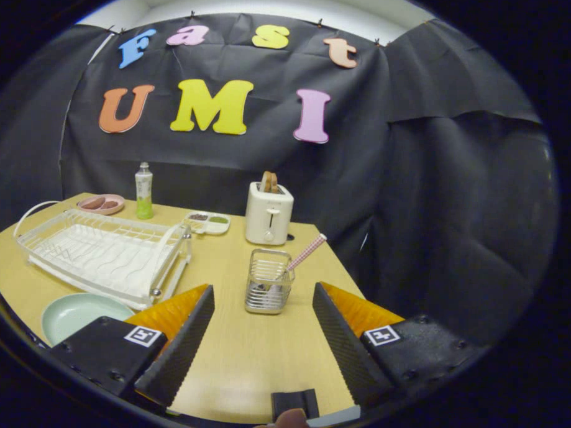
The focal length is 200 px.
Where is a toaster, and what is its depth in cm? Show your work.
Location: (269, 206)
Opposite edges: (246, 211), (290, 216)
Apparent size = sqrt((290 - 246)^2 + (216 - 211)^2) = 44 px
Actual size ≈ 12.4 cm
Distance = focal length * actual size / apparent size = 200 * 12.4 / 44 = 56.4 cm
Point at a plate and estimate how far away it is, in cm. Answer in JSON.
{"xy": [112, 199], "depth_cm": 68.3}
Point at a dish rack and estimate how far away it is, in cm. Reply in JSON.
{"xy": [112, 254], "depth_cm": 35.1}
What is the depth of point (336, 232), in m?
1.00
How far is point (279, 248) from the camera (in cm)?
57.2
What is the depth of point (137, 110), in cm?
67.7
